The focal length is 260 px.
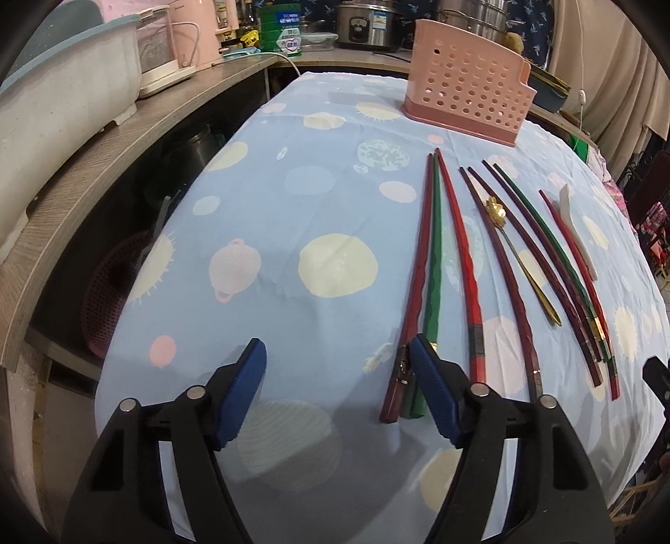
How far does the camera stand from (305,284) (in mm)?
145

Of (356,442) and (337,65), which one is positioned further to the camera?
(337,65)

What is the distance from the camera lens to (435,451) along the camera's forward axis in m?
0.095

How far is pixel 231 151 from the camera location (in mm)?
229

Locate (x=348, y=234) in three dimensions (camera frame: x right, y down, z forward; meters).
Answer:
(0.008, -0.024, 0.167)

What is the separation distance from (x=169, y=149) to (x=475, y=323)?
0.599m

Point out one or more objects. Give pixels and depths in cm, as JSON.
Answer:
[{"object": "pink holder", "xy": [465, 99], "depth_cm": 24.8}, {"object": "tablecloth", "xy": [293, 201], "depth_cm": 18.4}]

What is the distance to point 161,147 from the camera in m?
0.420

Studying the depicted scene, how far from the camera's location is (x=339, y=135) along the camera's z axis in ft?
0.794

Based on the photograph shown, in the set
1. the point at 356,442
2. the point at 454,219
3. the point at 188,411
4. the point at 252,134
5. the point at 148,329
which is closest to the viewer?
the point at 188,411

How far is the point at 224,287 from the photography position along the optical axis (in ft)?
0.468

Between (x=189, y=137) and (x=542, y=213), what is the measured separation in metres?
0.617

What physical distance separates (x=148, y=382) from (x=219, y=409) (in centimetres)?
8.4

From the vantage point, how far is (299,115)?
0.271 m

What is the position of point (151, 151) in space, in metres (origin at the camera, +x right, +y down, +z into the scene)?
(-0.408, -0.267, 0.417)

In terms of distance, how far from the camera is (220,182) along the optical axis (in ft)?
0.654

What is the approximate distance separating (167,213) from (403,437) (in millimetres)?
521

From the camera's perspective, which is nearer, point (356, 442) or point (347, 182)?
point (356, 442)
